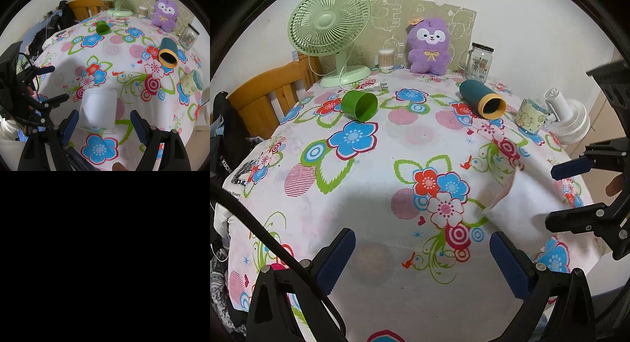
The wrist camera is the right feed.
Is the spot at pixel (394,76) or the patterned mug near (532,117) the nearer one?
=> The patterned mug near (532,117)
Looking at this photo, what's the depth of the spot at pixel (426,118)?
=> 27.3 centimetres
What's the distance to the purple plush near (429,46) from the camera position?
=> 36.5 centimetres
